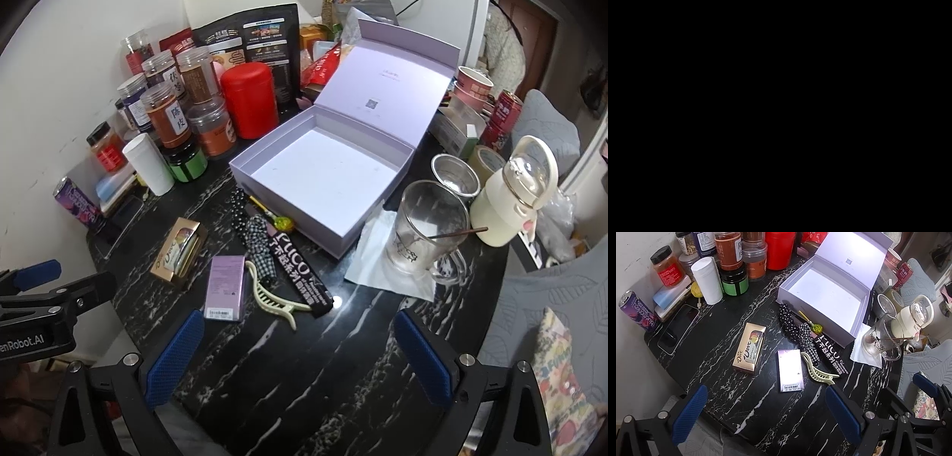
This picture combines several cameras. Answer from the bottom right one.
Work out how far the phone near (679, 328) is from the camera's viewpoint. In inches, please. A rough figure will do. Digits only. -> 13
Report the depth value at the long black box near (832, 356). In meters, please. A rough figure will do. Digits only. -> 0.30
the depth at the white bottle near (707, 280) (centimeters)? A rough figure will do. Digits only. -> 29
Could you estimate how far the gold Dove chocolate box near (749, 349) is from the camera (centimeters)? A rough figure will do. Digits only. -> 28
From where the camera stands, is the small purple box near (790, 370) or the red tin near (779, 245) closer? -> small purple box
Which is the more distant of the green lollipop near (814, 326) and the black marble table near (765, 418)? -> green lollipop
